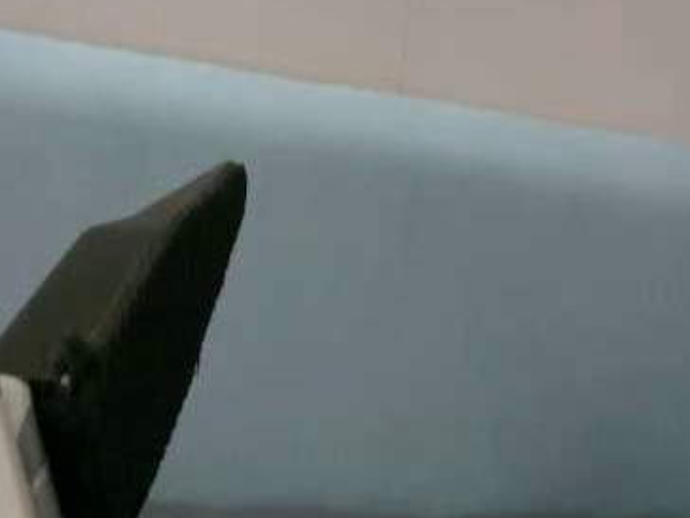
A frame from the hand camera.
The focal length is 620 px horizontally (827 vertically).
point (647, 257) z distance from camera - 69 centimeters.
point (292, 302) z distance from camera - 72 centimeters.
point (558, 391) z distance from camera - 76 centimeters.
